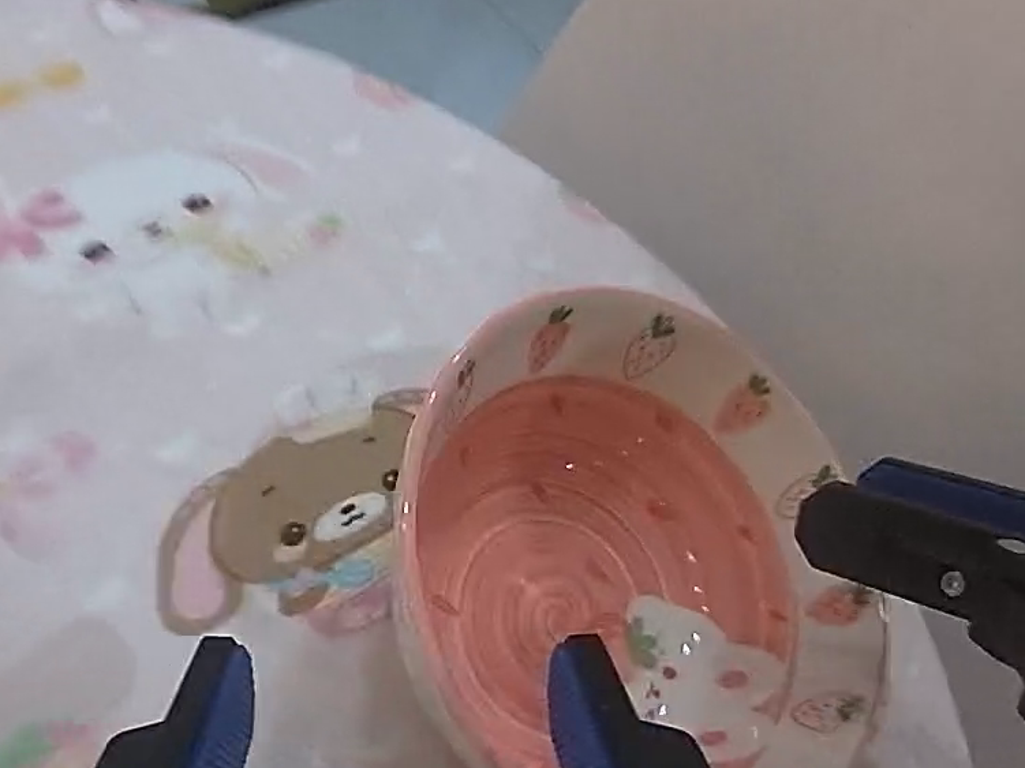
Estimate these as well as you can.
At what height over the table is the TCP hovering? 5.7 cm
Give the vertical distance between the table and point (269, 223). 0.0 cm
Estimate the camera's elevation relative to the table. 18.1 cm
